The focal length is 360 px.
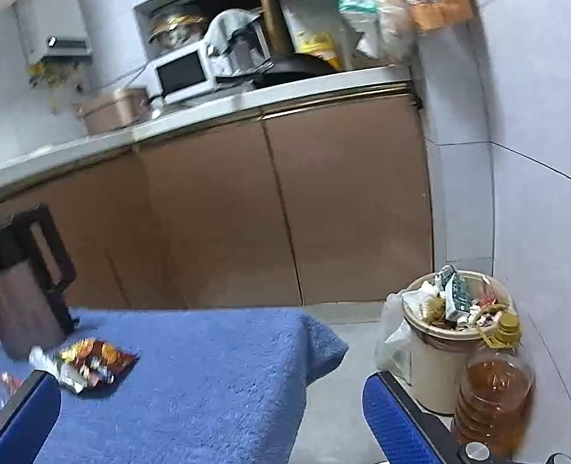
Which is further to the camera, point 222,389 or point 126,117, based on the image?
point 126,117

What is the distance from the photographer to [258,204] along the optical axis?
1.131 meters

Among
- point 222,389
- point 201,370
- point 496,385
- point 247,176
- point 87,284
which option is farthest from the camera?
point 247,176

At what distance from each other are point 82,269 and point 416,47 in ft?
3.306

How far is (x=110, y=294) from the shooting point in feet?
3.066

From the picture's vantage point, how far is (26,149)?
1.221 meters

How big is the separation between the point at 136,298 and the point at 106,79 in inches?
48.81

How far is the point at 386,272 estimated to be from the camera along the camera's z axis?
3.677ft

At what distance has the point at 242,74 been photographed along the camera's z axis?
1.026 meters

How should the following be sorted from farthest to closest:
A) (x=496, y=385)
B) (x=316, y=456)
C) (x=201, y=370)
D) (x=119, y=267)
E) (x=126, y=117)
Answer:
(x=126, y=117), (x=119, y=267), (x=316, y=456), (x=496, y=385), (x=201, y=370)

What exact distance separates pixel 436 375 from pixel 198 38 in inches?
63.27

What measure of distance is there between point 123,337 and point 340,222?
749mm

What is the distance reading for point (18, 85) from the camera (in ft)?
3.840

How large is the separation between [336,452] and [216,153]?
0.909 metres

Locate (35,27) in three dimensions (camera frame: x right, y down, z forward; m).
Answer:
(-1.035, -0.968, 1.138)

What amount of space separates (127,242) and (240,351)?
0.757m

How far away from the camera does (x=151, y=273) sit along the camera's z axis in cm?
114.0

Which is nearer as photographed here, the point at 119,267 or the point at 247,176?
the point at 119,267

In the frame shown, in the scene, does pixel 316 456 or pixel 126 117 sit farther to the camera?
pixel 126 117

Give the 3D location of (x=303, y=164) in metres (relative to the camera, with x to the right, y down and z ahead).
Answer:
(0.056, -0.199, 1.057)

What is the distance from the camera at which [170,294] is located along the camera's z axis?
1238mm

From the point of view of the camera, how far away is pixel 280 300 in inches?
48.77

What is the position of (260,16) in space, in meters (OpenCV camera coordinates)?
(-0.058, -0.910, 1.332)
